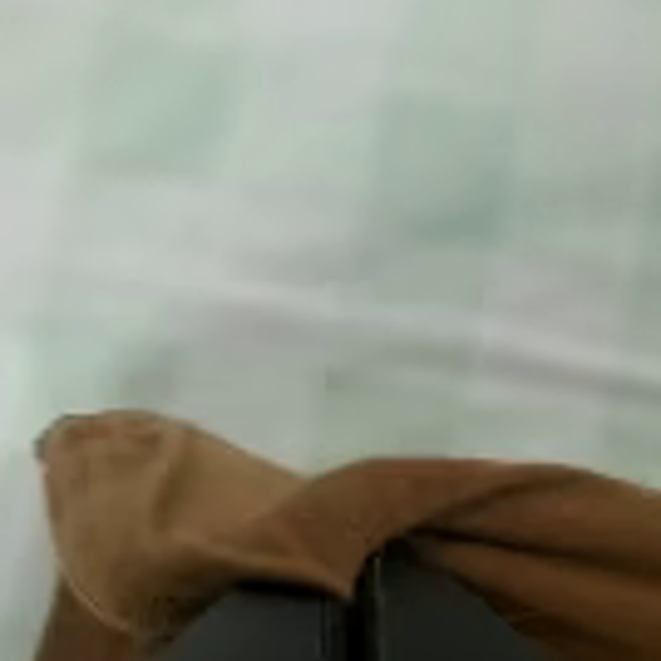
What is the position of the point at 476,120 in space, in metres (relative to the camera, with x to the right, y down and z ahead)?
(0.039, -0.057, 0.321)

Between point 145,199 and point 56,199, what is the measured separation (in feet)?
0.076

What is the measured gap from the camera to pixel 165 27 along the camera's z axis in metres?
0.320

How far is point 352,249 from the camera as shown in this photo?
0.319 meters

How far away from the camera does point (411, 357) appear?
319mm

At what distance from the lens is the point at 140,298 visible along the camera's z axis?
31.7 centimetres

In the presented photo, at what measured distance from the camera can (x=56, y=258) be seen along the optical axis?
31.7cm

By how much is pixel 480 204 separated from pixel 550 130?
0.028m

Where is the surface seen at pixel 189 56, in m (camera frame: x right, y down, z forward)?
(-0.037, -0.073, 0.320)

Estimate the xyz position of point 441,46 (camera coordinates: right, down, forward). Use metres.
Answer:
(0.030, -0.076, 0.322)

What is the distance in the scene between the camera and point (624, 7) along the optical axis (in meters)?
0.324

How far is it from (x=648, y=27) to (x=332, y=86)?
0.088m

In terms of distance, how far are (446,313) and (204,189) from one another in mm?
72

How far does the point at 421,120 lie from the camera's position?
321 mm

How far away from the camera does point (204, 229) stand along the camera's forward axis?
0.318 m

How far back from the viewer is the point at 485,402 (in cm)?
31.9

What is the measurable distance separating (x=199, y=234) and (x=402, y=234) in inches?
2.12

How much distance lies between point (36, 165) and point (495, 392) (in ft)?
0.447
